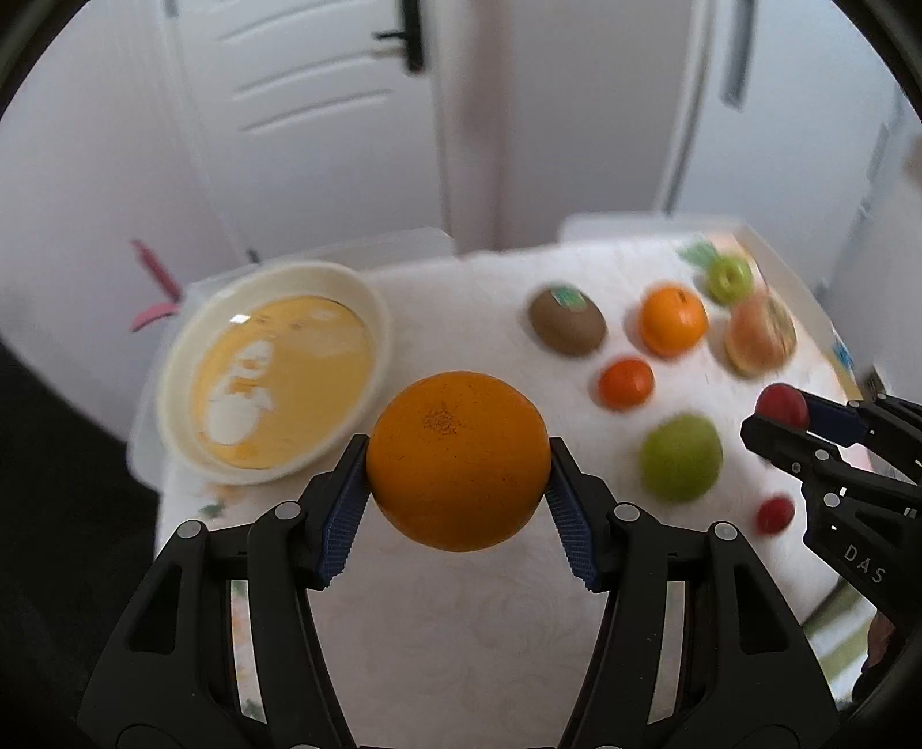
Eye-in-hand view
Which way across the photo must the large orange seen at <459, 451> be dragged so that it reaches the green fruit seen at <683, 453>? Answer right or left.
Right

width of the large orange seen at <459, 451> less than 30mm?
No

Is the large orange seen at <459, 451> supposed to come closer to the camera or go farther from the camera to get to the green fruit seen at <683, 453>?
Farther

